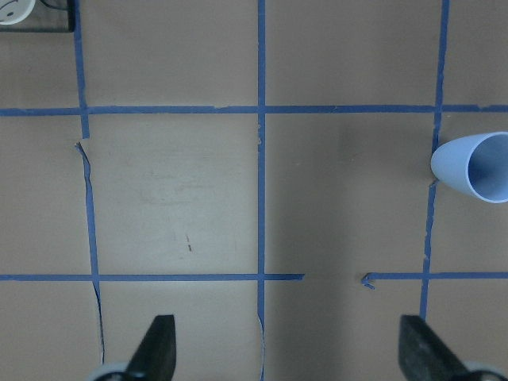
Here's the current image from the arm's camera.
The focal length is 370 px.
Please estimate the fingertips' distance from the cup at (479, 178). Give it in centimeters. A rough figure will do.
44
